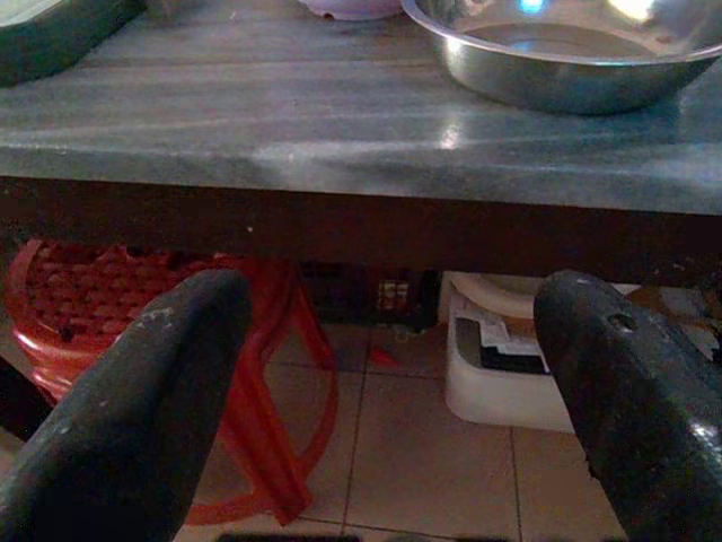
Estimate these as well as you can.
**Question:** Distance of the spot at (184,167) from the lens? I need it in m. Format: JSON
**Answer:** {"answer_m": 0.185}

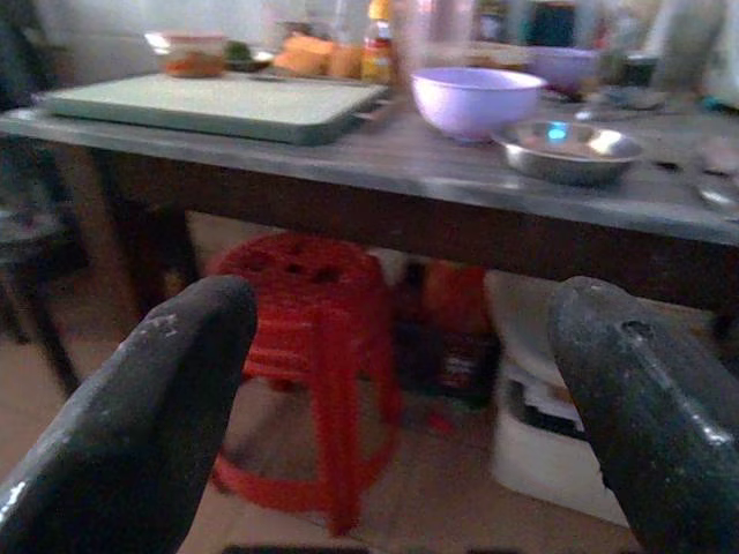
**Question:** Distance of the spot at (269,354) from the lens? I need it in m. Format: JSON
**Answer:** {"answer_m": 0.627}

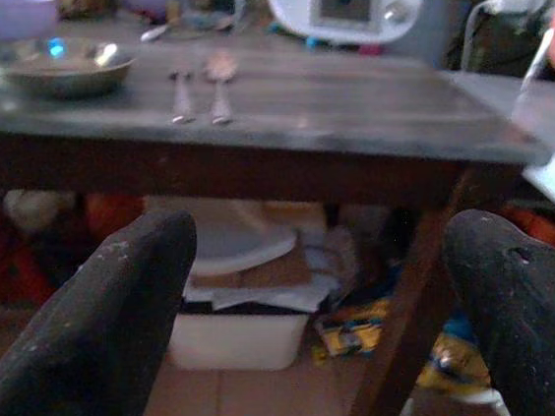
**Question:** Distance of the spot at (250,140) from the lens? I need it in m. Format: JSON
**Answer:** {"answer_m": 0.363}

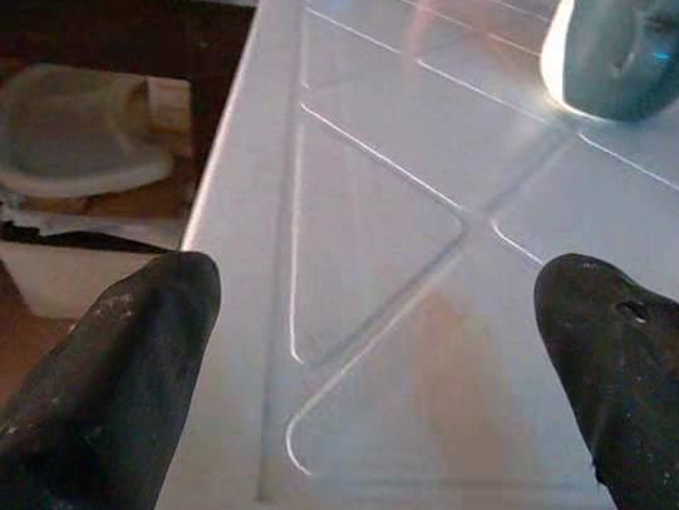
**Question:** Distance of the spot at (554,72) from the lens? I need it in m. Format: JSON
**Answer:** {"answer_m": 0.275}

